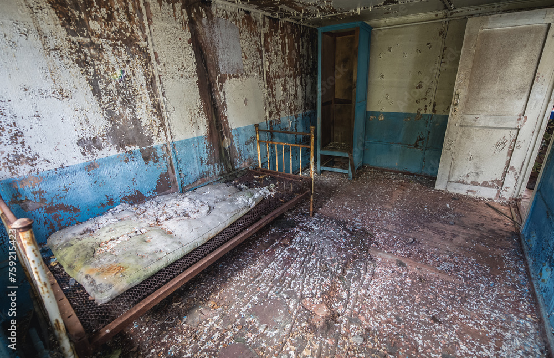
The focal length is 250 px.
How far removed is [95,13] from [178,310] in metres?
2.38

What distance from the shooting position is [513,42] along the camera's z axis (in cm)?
284

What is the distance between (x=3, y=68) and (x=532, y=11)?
15.8ft

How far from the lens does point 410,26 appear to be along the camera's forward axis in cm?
381

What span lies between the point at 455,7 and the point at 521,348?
13.0 feet

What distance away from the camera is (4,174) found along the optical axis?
1.68m

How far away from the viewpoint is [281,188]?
2.99 meters

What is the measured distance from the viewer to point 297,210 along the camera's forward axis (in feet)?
10.7

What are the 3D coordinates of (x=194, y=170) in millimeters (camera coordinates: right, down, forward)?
(-936, -97, 2785)

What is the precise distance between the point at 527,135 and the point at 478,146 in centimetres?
47

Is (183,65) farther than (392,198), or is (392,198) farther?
(392,198)

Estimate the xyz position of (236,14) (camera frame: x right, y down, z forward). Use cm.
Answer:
(-49, -199, 299)

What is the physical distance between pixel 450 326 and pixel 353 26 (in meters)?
3.73

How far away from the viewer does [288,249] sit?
2.50 m

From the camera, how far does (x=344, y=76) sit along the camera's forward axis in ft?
15.1

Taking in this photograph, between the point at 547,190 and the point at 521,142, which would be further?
the point at 521,142

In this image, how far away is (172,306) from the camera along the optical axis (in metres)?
1.90

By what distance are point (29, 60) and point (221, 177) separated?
1893mm

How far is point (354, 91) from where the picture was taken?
390 cm

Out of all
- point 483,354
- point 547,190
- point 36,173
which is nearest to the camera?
point 483,354

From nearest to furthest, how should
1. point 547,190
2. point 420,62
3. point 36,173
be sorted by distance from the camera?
point 36,173 < point 547,190 < point 420,62

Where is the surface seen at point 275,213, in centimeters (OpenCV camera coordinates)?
(-1, 34, 242)
